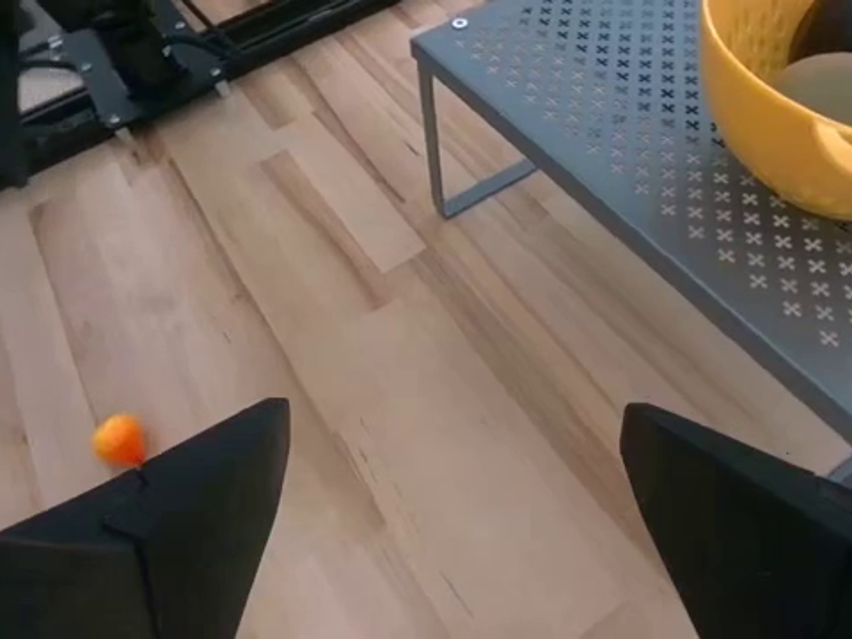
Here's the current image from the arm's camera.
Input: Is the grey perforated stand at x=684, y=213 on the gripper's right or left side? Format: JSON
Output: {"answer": "right"}
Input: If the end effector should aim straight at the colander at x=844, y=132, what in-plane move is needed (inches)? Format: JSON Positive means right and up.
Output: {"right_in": 4.5, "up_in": 2.0}
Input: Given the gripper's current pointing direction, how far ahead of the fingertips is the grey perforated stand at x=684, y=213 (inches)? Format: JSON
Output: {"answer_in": 6.1}
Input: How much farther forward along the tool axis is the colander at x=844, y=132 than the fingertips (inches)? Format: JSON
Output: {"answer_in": 3.0}
